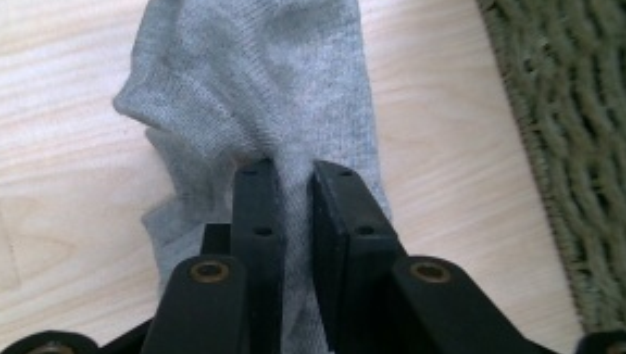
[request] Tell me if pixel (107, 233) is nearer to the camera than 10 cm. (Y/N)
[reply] N.
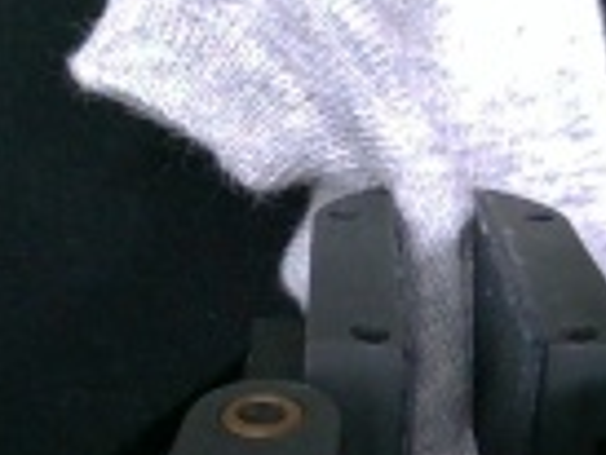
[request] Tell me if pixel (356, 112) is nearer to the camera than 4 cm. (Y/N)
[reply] N.
